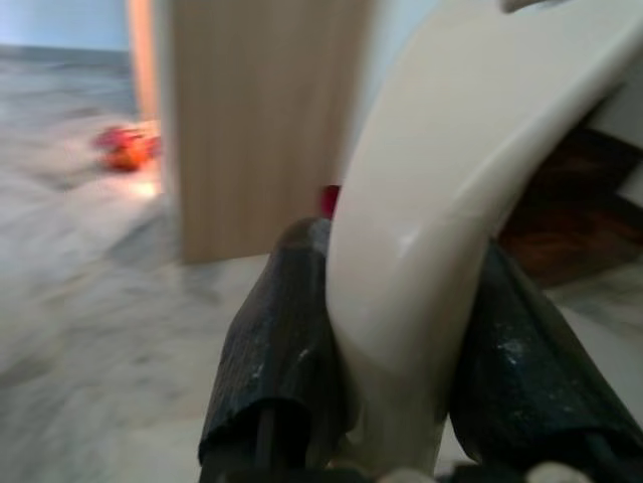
**Question:** Judge whether the spot at pixel 302,42 lies more than 0.5 m away from the camera. Answer yes or no.
**Answer:** Yes.

**Question:** Judge whether the spot at pixel 22,367 lies more than 0.34 m away from the camera. Answer yes or no.
**Answer:** Yes.

**Question:** Judge whether the spot at pixel 303,62 lies more than 0.69 m away from the camera. Answer yes or no.
**Answer:** Yes.

**Question:** Judge whether the spot at pixel 268,82 lies more than 0.5 m away from the camera. Answer yes or no.
**Answer:** Yes.

**Question:** Judge whether the spot at pixel 152,468 lies more than 1.4 m away from the camera. Answer yes or no.
**Answer:** No.

**Question:** Judge whether the spot at pixel 37,403 lies more than 0.4 m away from the camera. Answer yes or no.
**Answer:** Yes.

